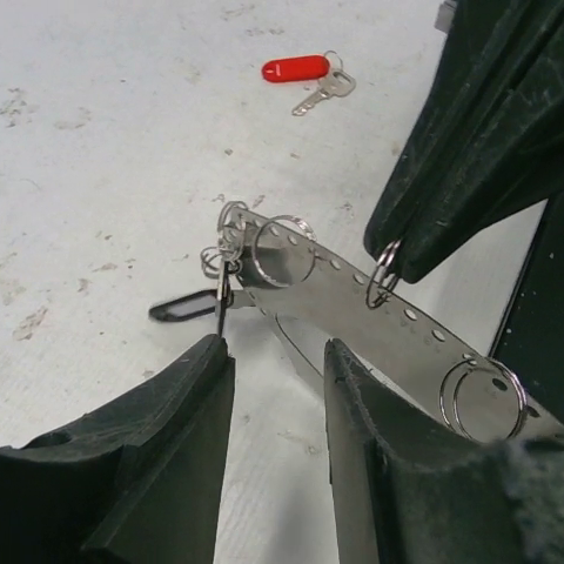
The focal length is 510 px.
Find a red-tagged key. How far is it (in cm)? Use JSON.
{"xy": [307, 67], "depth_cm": 36.0}
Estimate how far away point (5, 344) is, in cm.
27.3
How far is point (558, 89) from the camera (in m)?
0.107
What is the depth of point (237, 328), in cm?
27.5
